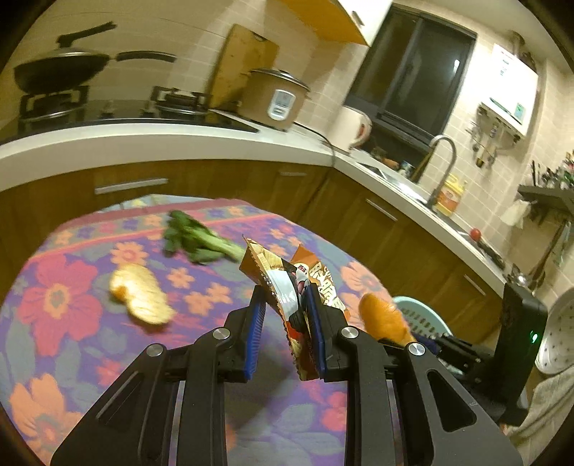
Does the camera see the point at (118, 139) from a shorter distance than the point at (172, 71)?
Yes.

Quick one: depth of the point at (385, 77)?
113.3 cm, roughly.

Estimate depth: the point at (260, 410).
15.2 cm or so.

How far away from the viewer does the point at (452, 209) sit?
The depth is 100.1 cm.

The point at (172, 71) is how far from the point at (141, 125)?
Just about 59.2 cm.

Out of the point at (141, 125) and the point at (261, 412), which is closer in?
The point at (261, 412), it seems.

